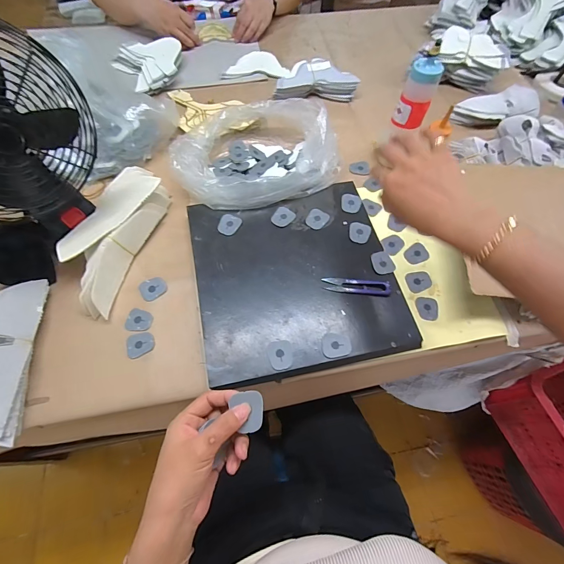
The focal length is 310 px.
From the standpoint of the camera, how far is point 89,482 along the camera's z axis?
1.022 metres

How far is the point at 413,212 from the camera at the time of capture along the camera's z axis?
330 mm

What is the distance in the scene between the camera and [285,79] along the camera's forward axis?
67.4 centimetres

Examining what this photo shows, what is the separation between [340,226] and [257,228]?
138 millimetres

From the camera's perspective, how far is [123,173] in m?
0.548

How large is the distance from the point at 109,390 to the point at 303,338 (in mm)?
273

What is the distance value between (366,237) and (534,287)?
0.867ft

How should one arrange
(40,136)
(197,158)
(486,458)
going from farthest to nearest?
1. (486,458)
2. (197,158)
3. (40,136)

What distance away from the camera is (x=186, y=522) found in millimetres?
270

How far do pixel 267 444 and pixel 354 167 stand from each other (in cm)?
56.1

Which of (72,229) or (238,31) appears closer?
(72,229)

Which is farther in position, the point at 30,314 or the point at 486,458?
the point at 486,458

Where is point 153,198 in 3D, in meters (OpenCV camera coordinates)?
(-0.214, -0.140, 0.524)

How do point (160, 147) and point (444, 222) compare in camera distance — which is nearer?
point (444, 222)

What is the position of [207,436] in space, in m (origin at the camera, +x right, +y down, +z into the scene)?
(-0.066, 0.138, 0.280)

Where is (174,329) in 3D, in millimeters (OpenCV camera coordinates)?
(-158, 69, 459)

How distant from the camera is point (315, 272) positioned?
0.483 m

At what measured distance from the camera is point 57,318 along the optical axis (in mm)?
458

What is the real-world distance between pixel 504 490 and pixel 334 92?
1124 mm

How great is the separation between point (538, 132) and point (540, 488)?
762 millimetres

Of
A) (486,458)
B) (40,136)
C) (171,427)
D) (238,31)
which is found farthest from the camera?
(486,458)

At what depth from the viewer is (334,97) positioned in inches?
27.88

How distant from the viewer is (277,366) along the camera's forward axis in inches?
16.44
